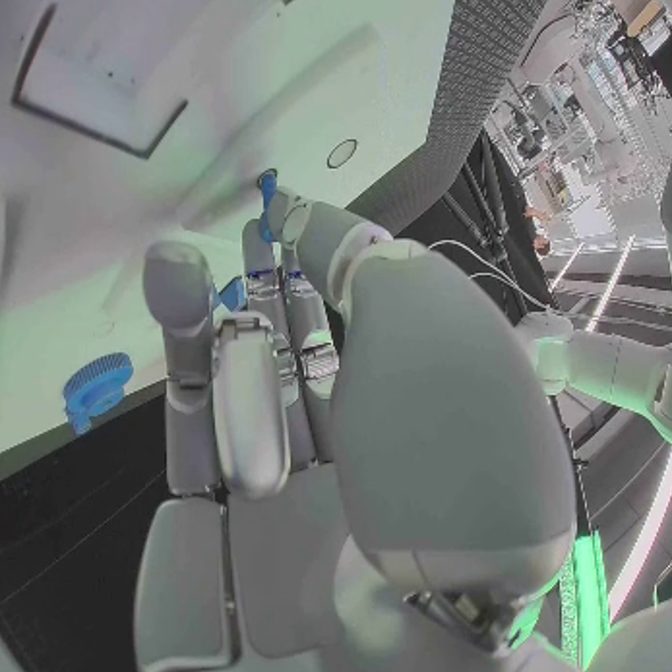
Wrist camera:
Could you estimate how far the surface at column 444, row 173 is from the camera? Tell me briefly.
Roughly 39 centimetres from the viewpoint.

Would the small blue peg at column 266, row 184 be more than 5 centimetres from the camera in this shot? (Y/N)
Y.

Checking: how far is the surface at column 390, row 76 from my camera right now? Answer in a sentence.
The camera is 11 centimetres from the surface at column 390, row 76.

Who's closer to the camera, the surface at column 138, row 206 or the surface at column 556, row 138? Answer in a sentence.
That's the surface at column 138, row 206.

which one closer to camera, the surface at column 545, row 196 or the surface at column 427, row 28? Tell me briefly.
Going with the surface at column 427, row 28.

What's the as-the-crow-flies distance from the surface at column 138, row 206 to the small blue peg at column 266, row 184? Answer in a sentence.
They're about 6 centimetres apart.

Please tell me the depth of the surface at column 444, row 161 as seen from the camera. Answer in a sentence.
That's 33 centimetres.

